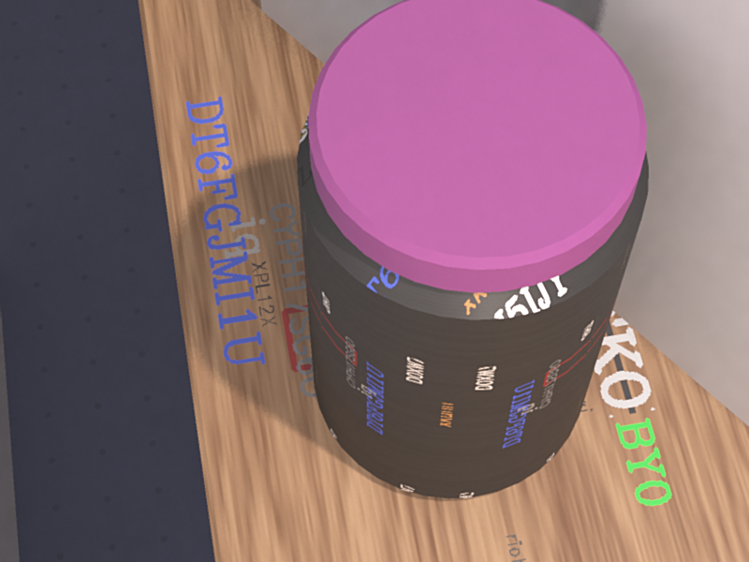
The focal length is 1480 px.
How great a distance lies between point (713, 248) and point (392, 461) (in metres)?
0.111

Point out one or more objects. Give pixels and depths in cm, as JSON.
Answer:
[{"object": "jar", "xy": [465, 235], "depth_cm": 33.4}]

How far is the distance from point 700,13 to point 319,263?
110 millimetres

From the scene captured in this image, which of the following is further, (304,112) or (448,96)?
(304,112)

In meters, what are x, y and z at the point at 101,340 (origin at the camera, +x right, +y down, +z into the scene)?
(-0.237, 0.052, 1.286)

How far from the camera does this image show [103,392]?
4.142 feet

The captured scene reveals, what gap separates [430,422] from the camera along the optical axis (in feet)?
1.321

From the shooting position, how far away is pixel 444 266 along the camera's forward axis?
0.333m

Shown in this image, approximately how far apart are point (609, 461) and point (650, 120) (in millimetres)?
119

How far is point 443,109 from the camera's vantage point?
0.350 metres

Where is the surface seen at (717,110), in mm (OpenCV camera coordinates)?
(87, -43, 375)

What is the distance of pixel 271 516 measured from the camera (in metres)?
0.456

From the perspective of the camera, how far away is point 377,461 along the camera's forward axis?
0.443 metres

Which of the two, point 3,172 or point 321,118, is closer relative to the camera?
point 321,118

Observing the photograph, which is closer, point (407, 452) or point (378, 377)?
point (378, 377)

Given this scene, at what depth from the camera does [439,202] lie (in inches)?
13.30

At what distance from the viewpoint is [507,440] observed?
0.417 m

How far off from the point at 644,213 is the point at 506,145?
0.102 meters
